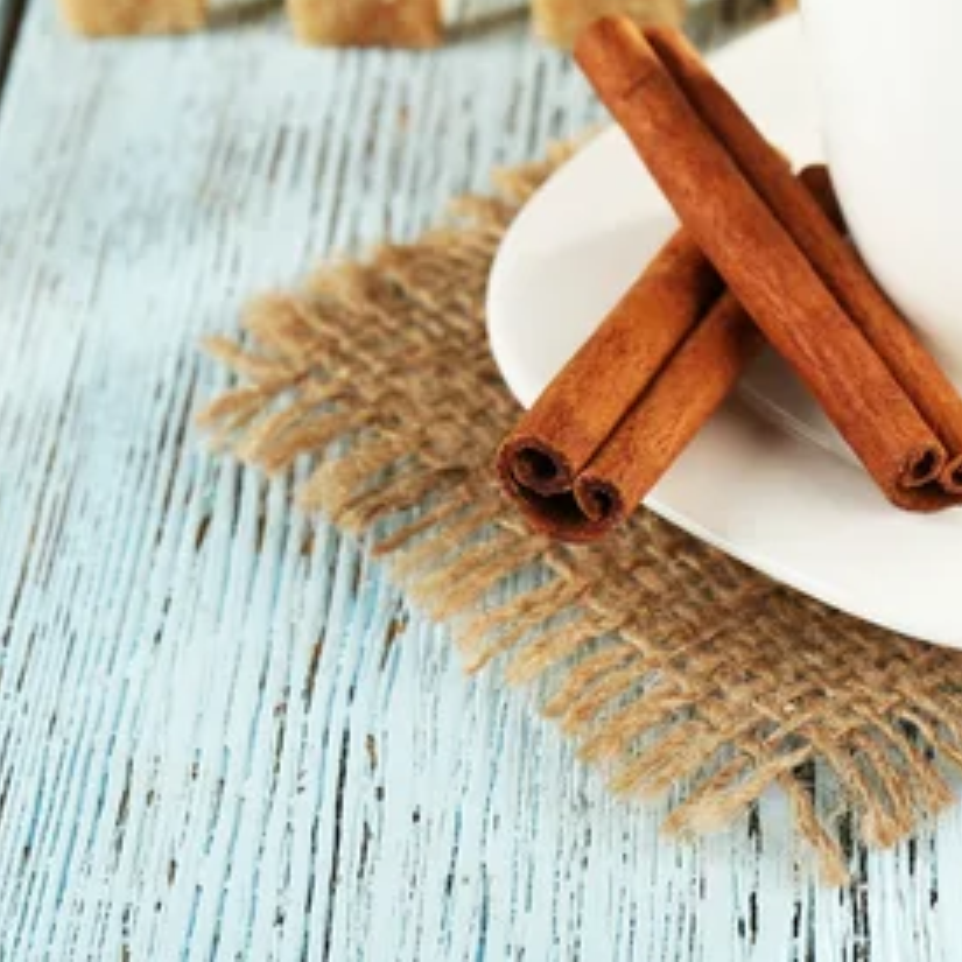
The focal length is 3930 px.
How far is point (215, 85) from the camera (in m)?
0.580
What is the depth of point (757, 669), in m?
0.460
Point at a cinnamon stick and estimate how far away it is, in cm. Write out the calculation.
Position in the image: (764, 267)
Opposite edges: (592, 26), (939, 508)
Apparent size = √((939 − 592)² + (508 − 26)²) = 594 px
True size ≈ 7.2 cm
Depth = focal length × true size / apparent size = 3930 × 7.2 / 594 = 47.6 cm
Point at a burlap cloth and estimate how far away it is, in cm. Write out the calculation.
Position in the image: (627, 596)
Opposite edges: (208, 344), (953, 795)
Apparent size = √((953 − 208)² + (795 − 344)²) = 871 px
True size ≈ 10.4 cm
Depth = focal length × true size / apparent size = 3930 × 10.4 / 871 = 46.9 cm
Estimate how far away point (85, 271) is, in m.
0.542
